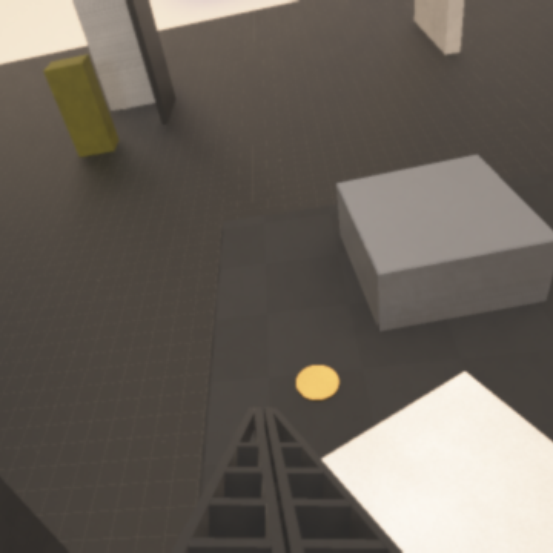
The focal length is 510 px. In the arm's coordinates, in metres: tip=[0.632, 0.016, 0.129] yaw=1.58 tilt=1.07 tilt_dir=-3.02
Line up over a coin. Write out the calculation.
Coin: pixel (317, 383)
Where the gripper would land, going straight down: (284, 496)
Error right in the picture: about 0.020 m
Error up in the picture: about 0.052 m
Picture right, in the arm's axes = (cos(yaw), sin(yaw)) = (cos(1.58), sin(1.58)) = (-0.009, 1.000)
Picture up, in the arm's axes = (-sin(yaw), cos(yaw)) = (-1.000, -0.009)
Move = error right * picture right + error up * picture up = 0.020 * (-0.009, 1.000) + 0.052 * (-1.000, -0.009) = (-0.052, 0.020) m
New position = tip + move = (0.632, 0.016) + (-0.052, 0.020) = (0.580, 0.036) m
Length of the move = sqrt((-0.052)^2 + 0.020^2) = 0.056 m
Lined up before the move (within 0.02 m)? 0.056 >= 0.02, so no
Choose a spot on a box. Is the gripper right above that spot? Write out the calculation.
Box: pixel (444, 243)
Where the gripper would land, going straight down: (284, 496)
Error right in the picture: about 0.088 m
Error up in the picture: about 0.093 m
Picture right, in the arm's axes = (cos(yaw), sin(yaw)) = (cos(1.58), sin(1.58)) = (-0.009, 1.000)
Picture up, in the arm's axes = (-sin(yaw), cos(yaw)) = (-1.000, -0.009)
Move = error right * picture right + error up * picture up = 0.088 * (-0.009, 1.000) + 0.093 * (-1.000, -0.009) = (-0.094, 0.087) m
New position = tip + move = (0.632, 0.016) + (-0.094, 0.087) = (0.538, 0.103) m
Length of the move = sqrt((-0.094)^2 + 0.087^2) = 0.128 m
Lined up (within 0.02 m)? 0.128 >= 0.02, so no
